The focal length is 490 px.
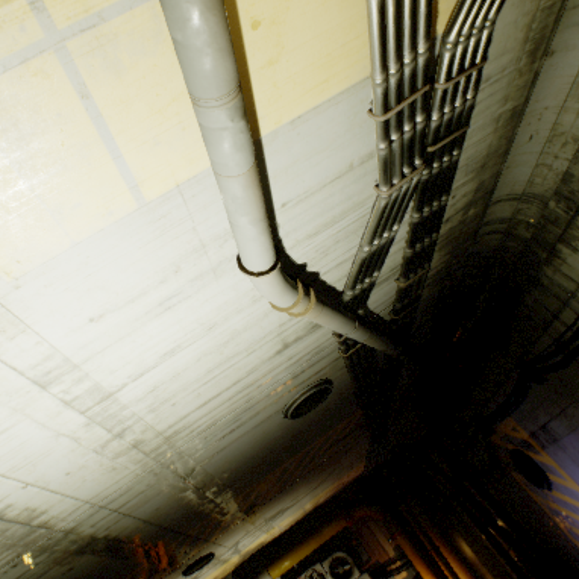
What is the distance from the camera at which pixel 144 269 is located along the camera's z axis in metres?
3.08

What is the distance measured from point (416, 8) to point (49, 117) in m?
2.03

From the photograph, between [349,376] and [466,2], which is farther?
[349,376]

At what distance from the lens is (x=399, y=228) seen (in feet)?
14.9

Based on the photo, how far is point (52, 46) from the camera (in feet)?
5.82

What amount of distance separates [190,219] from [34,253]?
954 millimetres

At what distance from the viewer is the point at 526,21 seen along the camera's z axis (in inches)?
144

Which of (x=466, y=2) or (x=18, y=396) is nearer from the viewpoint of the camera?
(x=466, y=2)

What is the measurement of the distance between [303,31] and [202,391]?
359 cm

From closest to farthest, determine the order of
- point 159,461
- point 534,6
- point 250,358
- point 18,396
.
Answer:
1. point 18,396
2. point 534,6
3. point 250,358
4. point 159,461

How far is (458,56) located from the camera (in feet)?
10.8

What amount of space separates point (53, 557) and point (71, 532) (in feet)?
1.88

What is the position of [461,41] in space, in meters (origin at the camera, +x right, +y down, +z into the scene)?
(1.09, -1.62, 3.18)

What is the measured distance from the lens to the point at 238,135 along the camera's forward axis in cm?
236

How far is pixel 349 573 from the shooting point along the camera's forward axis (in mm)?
15159

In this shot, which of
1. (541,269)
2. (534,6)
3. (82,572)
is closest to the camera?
(534,6)

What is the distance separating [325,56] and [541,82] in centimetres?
269

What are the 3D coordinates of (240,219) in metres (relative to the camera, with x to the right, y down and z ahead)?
(-0.31, -0.44, 2.90)

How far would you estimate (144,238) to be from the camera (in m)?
2.88

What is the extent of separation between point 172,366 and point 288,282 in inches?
51.0

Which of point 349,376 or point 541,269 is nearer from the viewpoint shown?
point 541,269

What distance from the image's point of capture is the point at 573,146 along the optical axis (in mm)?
4990

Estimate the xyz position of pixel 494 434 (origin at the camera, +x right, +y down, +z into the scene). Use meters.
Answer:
(4.00, 2.83, 10.52)
